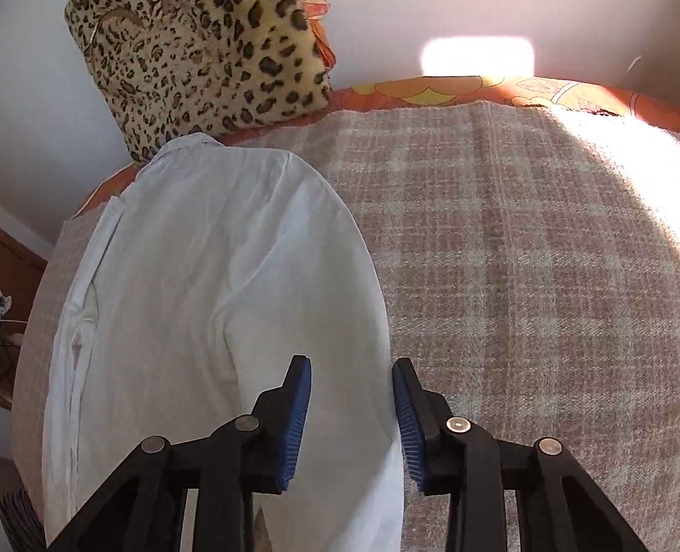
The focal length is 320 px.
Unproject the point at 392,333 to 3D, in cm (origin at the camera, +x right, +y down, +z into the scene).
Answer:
(2.7, 2.9, 15.8)

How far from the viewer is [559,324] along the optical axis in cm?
12.9

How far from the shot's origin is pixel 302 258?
18.8 cm

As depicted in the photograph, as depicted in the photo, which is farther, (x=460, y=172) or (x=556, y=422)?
(x=460, y=172)

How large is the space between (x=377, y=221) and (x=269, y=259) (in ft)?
0.232

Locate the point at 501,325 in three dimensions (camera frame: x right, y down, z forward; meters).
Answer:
(0.079, 0.024, 0.140)

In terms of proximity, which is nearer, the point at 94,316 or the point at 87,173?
the point at 94,316

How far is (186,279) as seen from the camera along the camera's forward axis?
228 millimetres

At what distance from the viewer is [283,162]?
239mm

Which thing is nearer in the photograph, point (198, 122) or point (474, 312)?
point (474, 312)

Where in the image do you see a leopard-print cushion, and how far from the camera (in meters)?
(200, 35), 0.248 meters

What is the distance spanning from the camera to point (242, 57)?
0.251 meters

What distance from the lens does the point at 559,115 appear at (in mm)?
184

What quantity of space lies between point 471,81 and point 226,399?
33.5 centimetres

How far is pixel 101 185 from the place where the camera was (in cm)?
49.2

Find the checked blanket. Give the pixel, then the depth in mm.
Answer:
(548, 286), 139 mm

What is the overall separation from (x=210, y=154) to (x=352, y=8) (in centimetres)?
23.9

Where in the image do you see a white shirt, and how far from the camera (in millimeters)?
[200, 295], 211 millimeters

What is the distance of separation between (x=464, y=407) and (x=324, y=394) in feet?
0.215

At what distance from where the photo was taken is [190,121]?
1.073 feet
